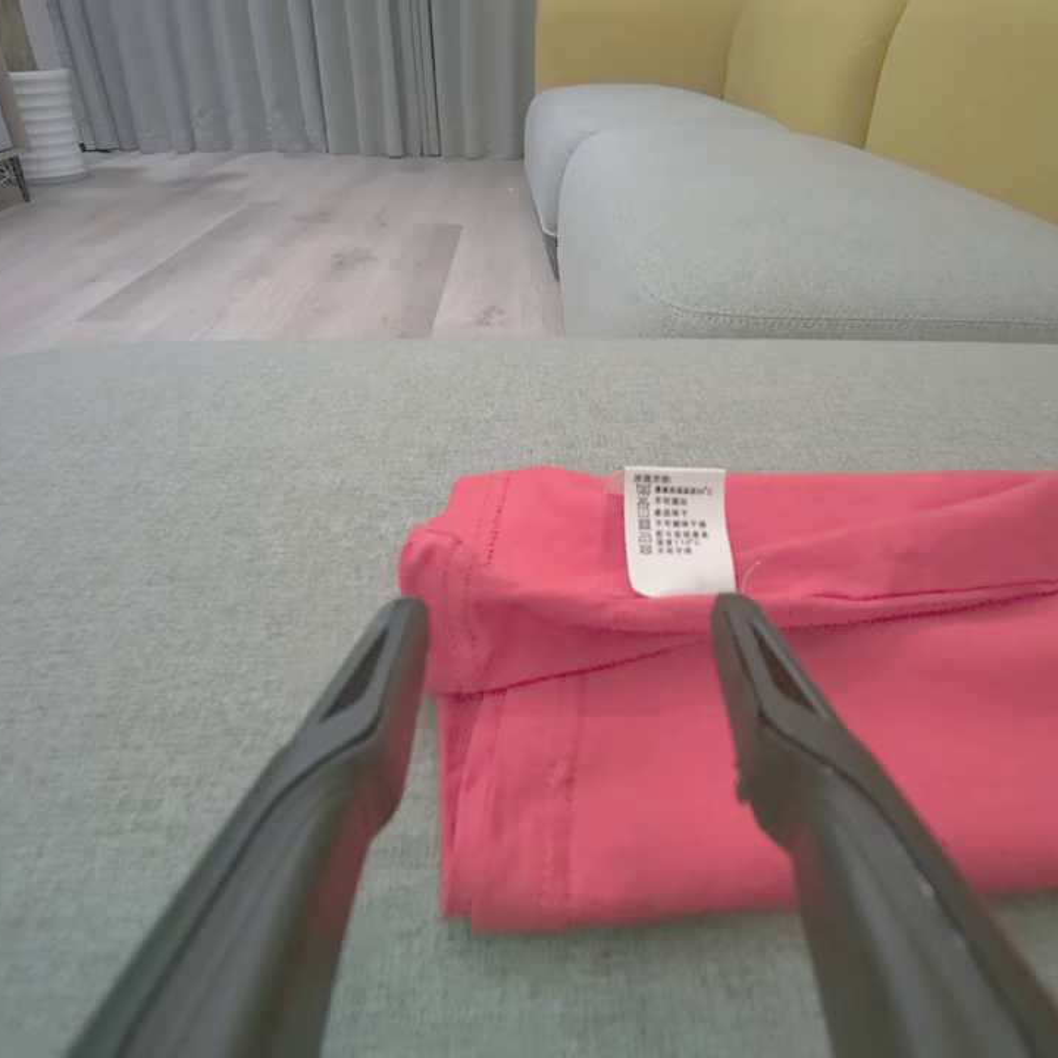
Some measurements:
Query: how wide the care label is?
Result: The care label: about 26 millimetres.
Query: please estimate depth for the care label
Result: The care label sits about 181 millimetres away.
